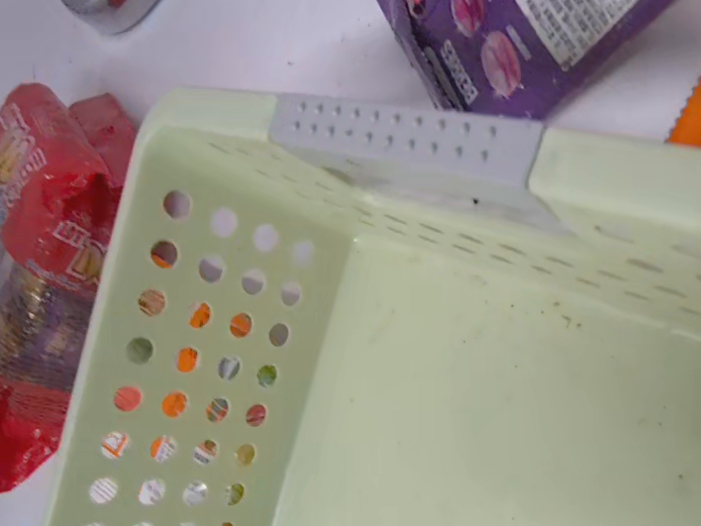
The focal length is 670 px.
- I need the actual distance from the spot at (309, 385) to the spot at (174, 159), not the on-screen one. Use m.
= 0.091
- Not the pixel distance, the real one: how far is the spot at (464, 154) from the spot at (280, 64)? Use m.
= 0.238
- How far is the spot at (109, 507) from me, looking through this camera? Use m.
= 0.222
- What's nearer the camera in this picture, the spot at (544, 302) or the spot at (464, 154)?
= spot at (464, 154)
